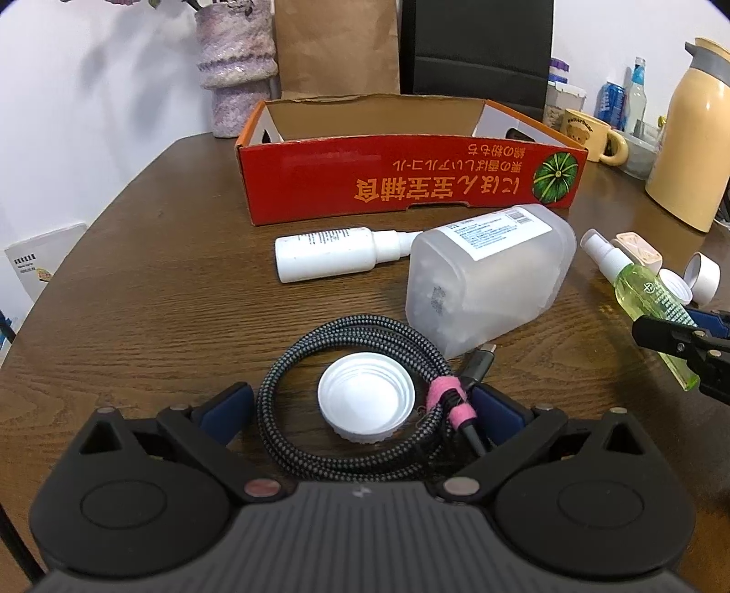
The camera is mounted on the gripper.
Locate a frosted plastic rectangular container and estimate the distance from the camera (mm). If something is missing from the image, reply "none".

[488, 283], 137 millimeters

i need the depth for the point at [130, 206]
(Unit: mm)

323 millimeters

